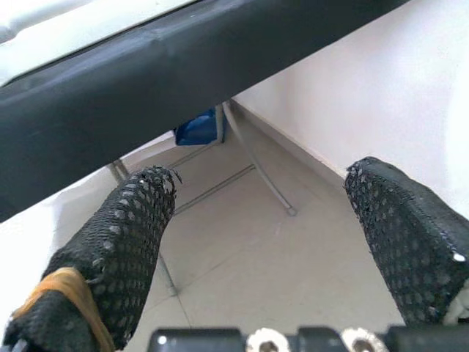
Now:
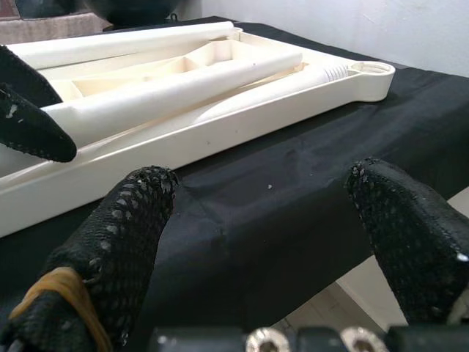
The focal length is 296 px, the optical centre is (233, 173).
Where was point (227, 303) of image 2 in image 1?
[157, 77]
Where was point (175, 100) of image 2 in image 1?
out of view
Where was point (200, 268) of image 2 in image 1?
[135, 53]
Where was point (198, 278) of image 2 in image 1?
[134, 58]
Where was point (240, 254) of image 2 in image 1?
[160, 47]
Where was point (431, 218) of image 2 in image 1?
on the gripper
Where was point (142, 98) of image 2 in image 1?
out of view
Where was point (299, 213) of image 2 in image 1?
[200, 22]
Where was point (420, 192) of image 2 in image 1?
on the gripper
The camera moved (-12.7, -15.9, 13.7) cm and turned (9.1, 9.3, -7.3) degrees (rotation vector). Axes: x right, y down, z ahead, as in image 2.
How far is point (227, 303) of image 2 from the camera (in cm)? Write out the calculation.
Same point in image 1: (157, 77)
Lens distortion: small
With the camera's turn undone = (157, 77) rotated by (-9.1, -9.3, 7.3) degrees = (118, 111)
Shift in y = 111 - 303 = -192 px
Pixels from centre = 111 - 173 = -62 px
Depth = (focal length * move down - pixels from centre * move ahead) / shift = (296 * (-15.9) - (-62) * 13.7) / (-192) = (-4706.4 - (-849.4)) / (-192) = -3857 / (-192) = 20.1 cm
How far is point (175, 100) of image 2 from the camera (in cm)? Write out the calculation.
Same point in image 1: out of view, so can't triangulate
Depth: about 24.8 cm
